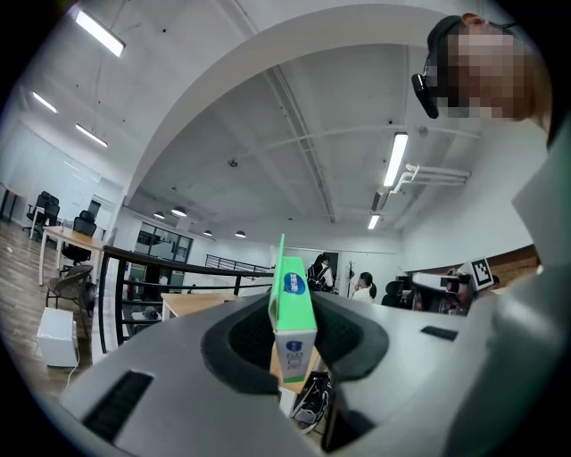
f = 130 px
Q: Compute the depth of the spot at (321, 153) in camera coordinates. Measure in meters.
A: 2.502
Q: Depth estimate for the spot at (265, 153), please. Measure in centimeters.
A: 282.2
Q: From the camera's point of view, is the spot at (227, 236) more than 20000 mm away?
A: no
